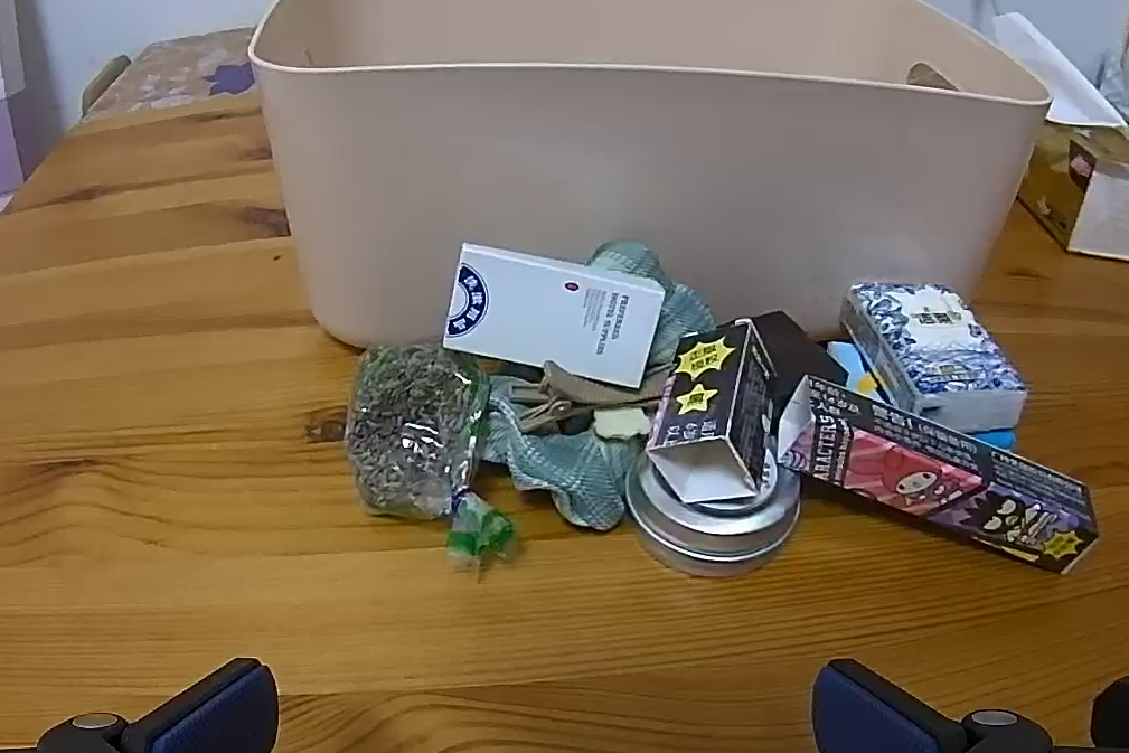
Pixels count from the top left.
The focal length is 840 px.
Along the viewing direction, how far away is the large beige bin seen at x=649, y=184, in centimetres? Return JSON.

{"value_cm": 24.8}

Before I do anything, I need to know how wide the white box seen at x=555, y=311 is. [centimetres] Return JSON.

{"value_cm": 3.0}

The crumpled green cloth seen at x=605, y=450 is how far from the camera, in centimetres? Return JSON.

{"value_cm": 24.9}

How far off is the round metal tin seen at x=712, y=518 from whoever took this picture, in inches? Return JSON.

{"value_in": 9.2}

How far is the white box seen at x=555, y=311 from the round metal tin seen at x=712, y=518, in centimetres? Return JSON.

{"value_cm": 7.3}

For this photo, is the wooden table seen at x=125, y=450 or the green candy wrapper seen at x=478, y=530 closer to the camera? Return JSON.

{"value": "green candy wrapper"}

